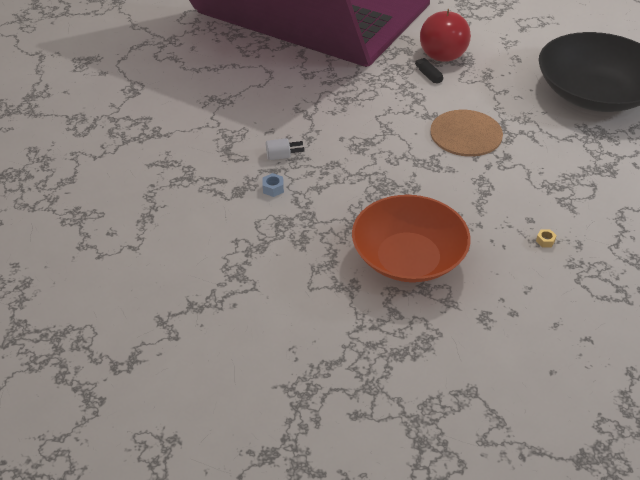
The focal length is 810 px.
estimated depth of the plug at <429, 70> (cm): 116.0
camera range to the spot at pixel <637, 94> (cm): 112.3
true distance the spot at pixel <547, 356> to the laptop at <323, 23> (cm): 56.8
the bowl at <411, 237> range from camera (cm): 94.0
